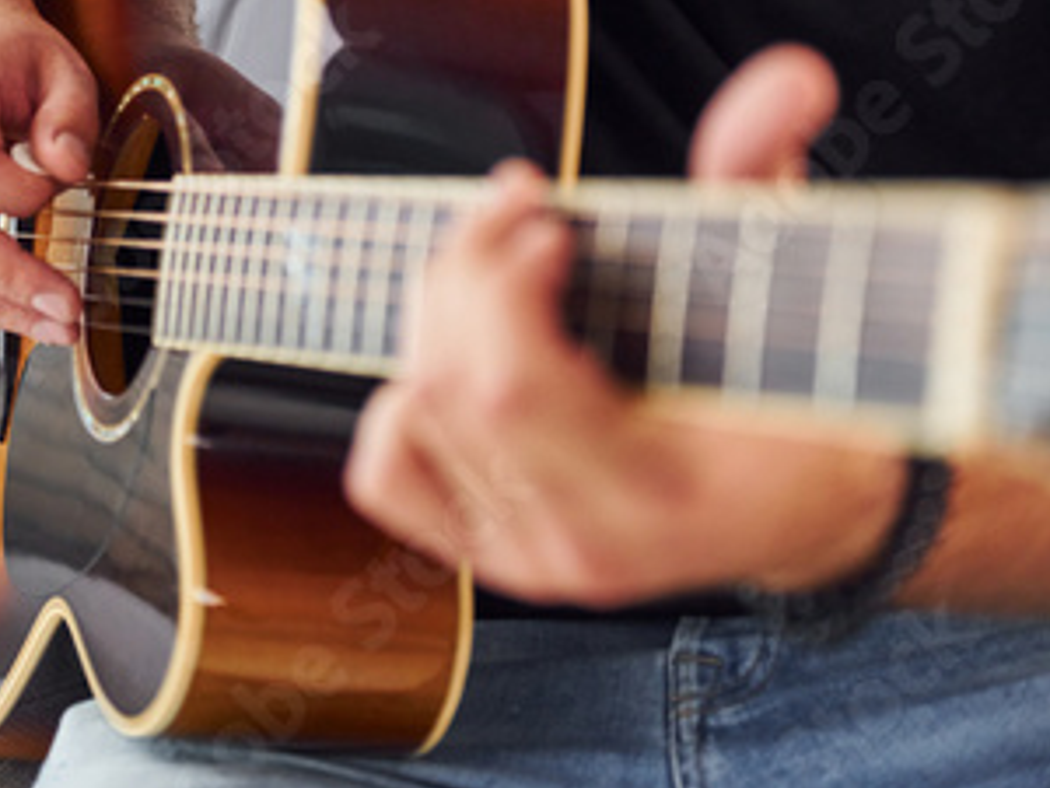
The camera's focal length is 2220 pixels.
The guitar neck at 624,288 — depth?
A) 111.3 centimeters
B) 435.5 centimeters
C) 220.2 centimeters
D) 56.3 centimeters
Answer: D
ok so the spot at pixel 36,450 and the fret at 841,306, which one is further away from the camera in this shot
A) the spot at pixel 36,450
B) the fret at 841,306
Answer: A
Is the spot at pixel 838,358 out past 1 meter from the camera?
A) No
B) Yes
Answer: A
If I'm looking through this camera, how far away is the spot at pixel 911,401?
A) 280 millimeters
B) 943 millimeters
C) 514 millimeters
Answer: C
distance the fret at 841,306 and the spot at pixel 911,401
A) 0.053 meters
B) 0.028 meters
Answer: B
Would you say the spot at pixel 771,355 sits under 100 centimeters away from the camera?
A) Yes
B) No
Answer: A
